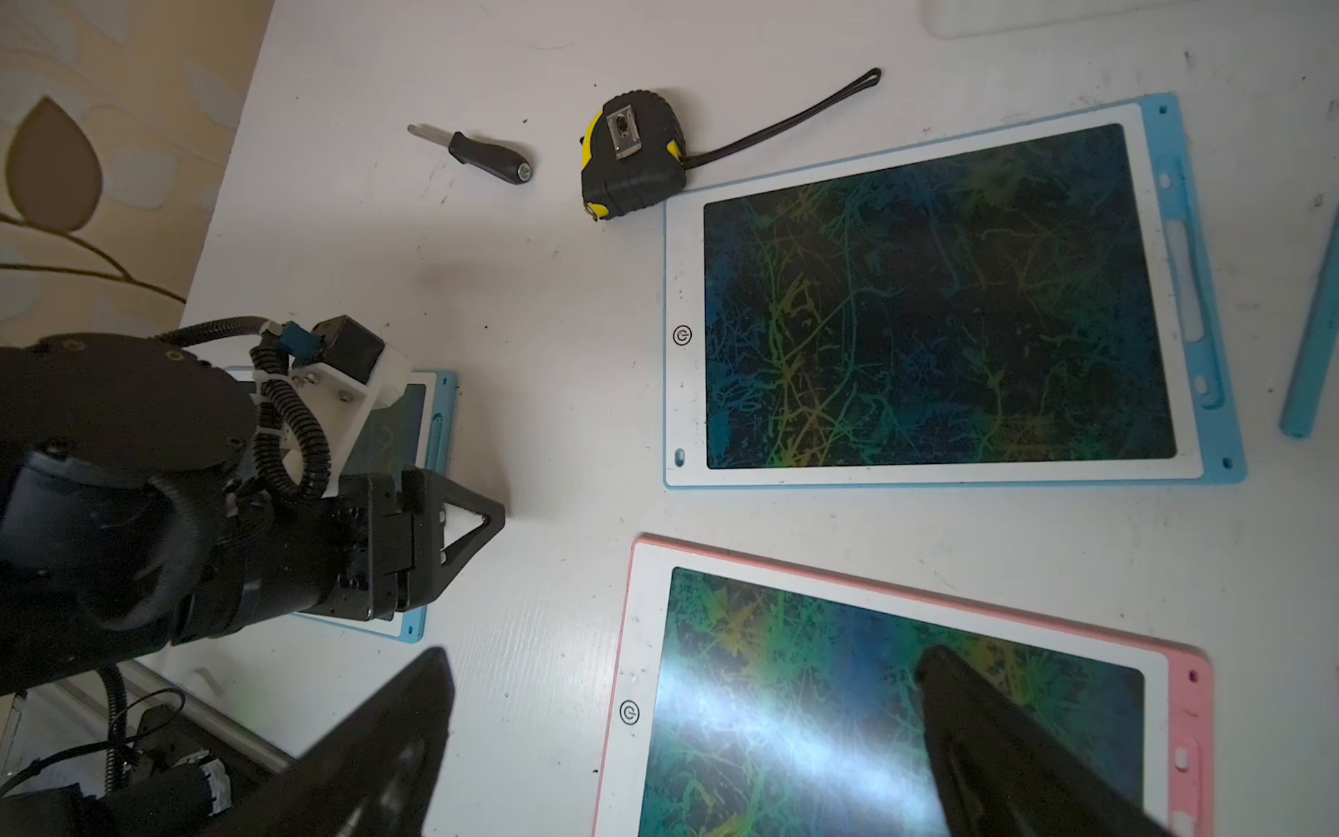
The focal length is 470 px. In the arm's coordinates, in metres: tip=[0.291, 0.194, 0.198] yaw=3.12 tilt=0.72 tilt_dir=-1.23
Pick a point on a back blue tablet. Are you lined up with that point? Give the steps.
Back blue tablet: pixel (934, 297)
Where the gripper would land, going straight down: (772, 575)
Error right in the picture ≈ 0.095 m
Error up in the picture ≈ 0.144 m
Picture right, in the arm's axes = (cos(yaw), sin(yaw)) = (cos(3.12), sin(3.12)) = (-1.000, 0.022)
Picture up, in the arm's axes = (-sin(yaw), cos(yaw)) = (-0.022, -1.000)
Move = error right × picture right + error up × picture up = 0.095 × (-1.000, 0.022) + 0.144 × (-0.022, -1.000) = (-0.098, -0.142) m
Target = tip + move = (0.291, 0.194) + (-0.098, -0.142) = (0.193, 0.052) m
Length of the move = √((-0.098)² + (-0.142)²) = 0.173 m
Lined up (within 0.02 m)? 0.173 ≥ 0.02, so no
